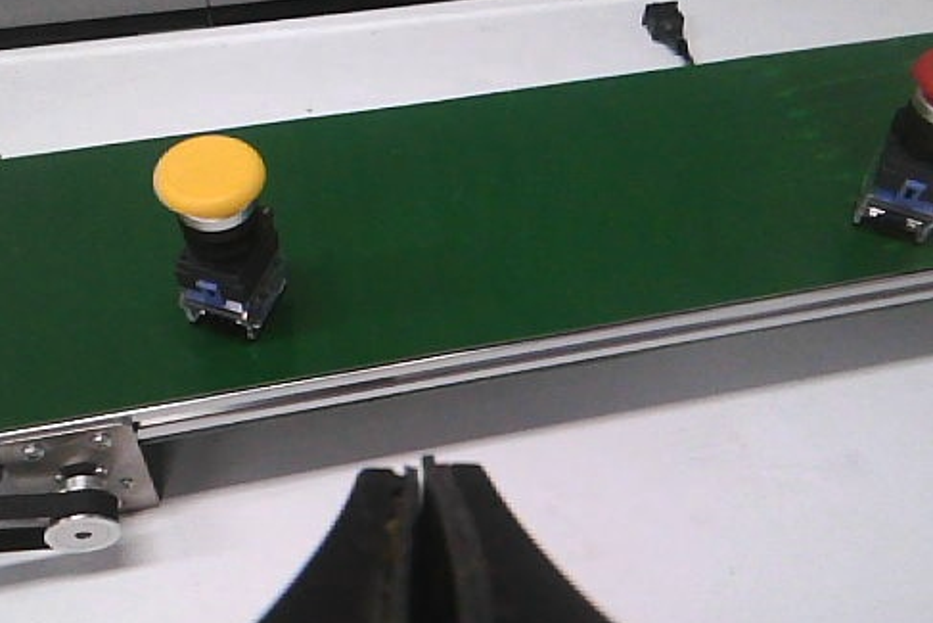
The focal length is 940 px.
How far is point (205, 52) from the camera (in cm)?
59.5
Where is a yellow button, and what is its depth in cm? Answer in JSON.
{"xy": [219, 238], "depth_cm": 33.0}
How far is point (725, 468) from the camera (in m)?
0.419
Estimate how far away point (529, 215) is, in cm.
41.7
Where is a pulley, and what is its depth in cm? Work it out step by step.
Position in the image: (91, 530)
Edges: (45, 533), (119, 533)
Apparent span = 119 - 45 = 74 px
Real span ≈ 2.7 cm
Distance from the camera = focal length × real span / apparent span = 940 × 2.7 / 74 = 34.3 cm
